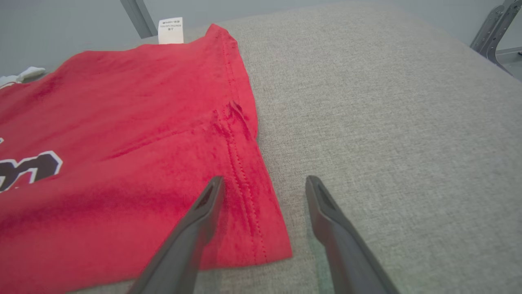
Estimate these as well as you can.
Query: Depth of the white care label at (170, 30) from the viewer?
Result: 21.0 cm
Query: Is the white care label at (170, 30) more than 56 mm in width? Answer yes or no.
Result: No
